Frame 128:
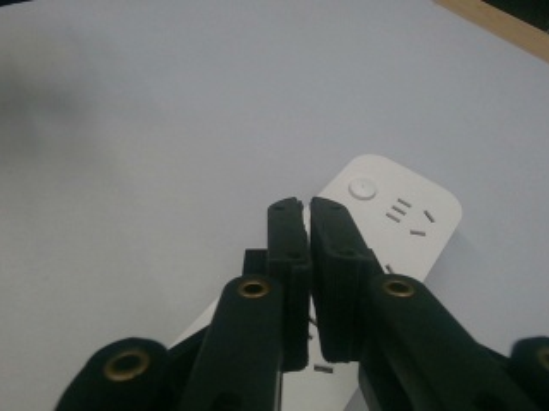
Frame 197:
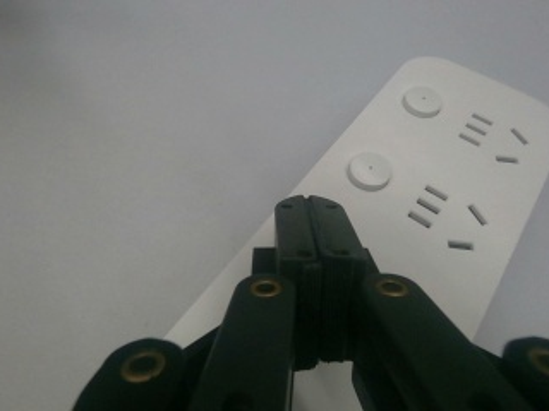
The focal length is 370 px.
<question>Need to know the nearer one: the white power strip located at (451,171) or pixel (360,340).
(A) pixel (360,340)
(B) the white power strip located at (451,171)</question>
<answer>(A) pixel (360,340)</answer>
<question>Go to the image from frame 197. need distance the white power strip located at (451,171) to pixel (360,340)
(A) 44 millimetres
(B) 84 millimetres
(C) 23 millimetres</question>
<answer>(B) 84 millimetres</answer>
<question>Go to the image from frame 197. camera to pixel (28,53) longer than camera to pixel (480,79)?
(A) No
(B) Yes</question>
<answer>(B) Yes</answer>
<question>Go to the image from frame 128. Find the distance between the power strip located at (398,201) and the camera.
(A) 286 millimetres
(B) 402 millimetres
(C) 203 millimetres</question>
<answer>(C) 203 millimetres</answer>
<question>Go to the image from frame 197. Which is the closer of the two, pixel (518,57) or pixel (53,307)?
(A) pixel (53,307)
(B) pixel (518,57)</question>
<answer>(A) pixel (53,307)</answer>
